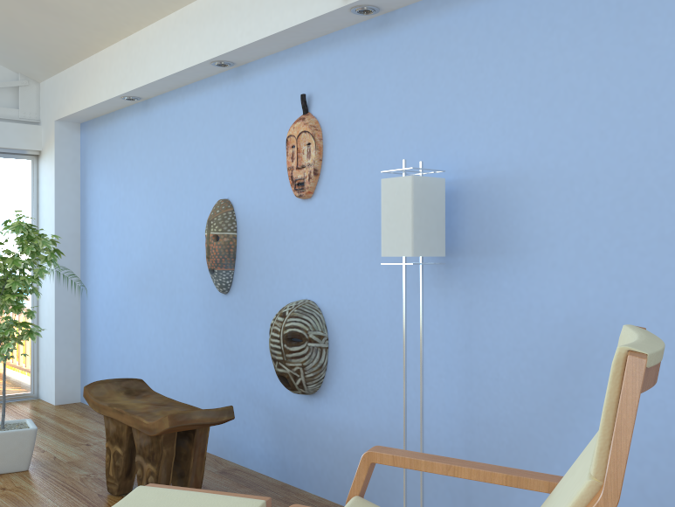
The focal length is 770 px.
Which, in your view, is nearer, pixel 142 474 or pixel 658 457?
pixel 658 457

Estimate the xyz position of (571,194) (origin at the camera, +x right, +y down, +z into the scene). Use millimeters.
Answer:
(793, -200, 2601)

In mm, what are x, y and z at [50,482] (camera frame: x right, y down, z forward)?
(-1467, 1167, 4005)

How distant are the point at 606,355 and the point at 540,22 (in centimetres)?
117

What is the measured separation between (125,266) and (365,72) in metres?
2.76

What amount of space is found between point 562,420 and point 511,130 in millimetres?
1041

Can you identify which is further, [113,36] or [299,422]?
[113,36]

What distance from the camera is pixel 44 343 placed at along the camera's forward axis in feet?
20.5

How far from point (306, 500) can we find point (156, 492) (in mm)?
1374

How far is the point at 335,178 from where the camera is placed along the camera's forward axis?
362 cm

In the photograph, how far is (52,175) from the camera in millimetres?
6094

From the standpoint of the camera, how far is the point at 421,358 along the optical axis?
3.00 meters

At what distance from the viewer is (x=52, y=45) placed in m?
5.48

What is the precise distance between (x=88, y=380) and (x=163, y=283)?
59.8 inches

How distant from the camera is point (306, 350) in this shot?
362 cm

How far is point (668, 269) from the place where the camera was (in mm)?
2330

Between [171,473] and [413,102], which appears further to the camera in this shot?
[171,473]

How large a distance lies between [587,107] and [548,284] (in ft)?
2.01

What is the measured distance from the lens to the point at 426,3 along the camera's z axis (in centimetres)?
315

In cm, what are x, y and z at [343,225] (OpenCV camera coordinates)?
(3, -13, 357)

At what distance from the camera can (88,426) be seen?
531 centimetres

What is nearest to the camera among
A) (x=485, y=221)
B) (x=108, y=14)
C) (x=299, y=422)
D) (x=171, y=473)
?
(x=485, y=221)

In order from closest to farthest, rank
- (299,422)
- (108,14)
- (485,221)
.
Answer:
(485,221), (299,422), (108,14)
